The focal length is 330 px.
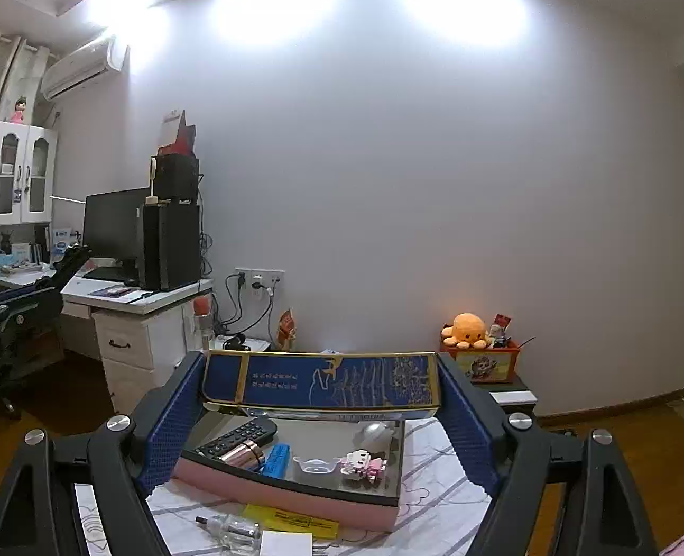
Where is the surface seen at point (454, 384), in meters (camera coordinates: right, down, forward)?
(0.033, 0.031, 0.089)

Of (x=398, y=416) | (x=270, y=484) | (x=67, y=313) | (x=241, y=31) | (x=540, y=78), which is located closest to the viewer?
(x=398, y=416)

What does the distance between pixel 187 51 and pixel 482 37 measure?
60.63 inches

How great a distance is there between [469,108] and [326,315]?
113.9 centimetres

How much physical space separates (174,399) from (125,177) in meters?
1.90

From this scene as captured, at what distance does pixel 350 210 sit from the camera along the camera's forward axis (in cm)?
136.4

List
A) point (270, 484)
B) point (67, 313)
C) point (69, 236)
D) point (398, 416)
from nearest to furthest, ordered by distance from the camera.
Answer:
point (398, 416)
point (270, 484)
point (67, 313)
point (69, 236)

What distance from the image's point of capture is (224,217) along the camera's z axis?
4.689 feet

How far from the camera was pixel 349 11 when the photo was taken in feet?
3.95

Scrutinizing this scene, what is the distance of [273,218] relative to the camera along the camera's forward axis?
1405 mm

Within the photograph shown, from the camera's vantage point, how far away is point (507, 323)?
1.32 m

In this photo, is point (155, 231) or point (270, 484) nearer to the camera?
point (270, 484)

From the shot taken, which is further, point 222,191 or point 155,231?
point 222,191

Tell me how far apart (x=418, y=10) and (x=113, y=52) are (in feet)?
5.83

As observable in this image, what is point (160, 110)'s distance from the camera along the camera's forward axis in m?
1.38

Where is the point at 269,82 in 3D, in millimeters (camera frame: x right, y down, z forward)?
(-323, -918, 1306)

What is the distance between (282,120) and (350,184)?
1.421 ft

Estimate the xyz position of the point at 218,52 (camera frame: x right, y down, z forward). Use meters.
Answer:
(-0.615, -1.167, 1.302)

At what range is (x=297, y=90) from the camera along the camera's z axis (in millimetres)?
1301

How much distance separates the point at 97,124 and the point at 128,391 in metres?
1.63

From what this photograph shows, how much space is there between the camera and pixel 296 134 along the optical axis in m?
1.33

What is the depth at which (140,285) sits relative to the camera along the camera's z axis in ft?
3.84
